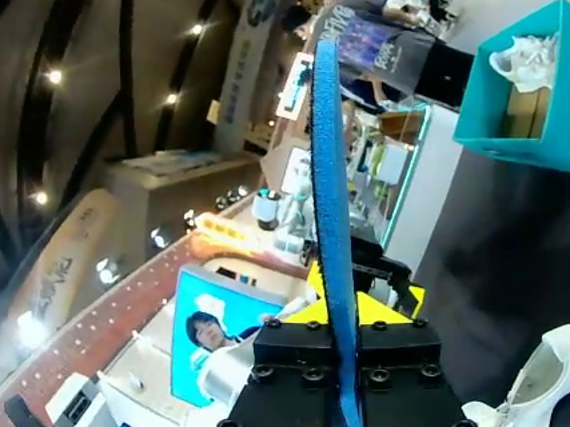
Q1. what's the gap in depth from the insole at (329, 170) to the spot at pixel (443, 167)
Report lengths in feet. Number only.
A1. 3.8

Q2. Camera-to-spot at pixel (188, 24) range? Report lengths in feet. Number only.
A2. 16.5

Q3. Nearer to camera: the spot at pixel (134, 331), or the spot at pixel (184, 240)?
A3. spot at pixel (134, 331)

